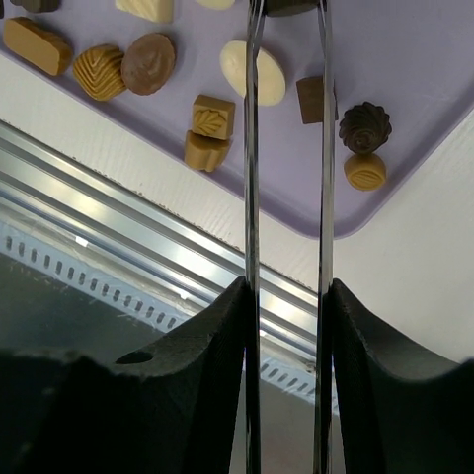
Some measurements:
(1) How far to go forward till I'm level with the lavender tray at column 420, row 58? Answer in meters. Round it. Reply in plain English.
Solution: Along where the gripper points, the separation between its tips and the lavender tray at column 420, row 58 is 0.12 meters.
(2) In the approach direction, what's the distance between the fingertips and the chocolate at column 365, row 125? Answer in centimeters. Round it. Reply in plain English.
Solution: The axial distance from the jaws to the chocolate at column 365, row 125 is 10 centimeters.
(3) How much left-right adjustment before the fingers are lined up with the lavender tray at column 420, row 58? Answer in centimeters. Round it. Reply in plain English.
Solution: The TCP must translate sideways to align with the lavender tray at column 420, row 58, by 7 centimeters to the right.
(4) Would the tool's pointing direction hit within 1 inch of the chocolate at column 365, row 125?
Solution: Nope.
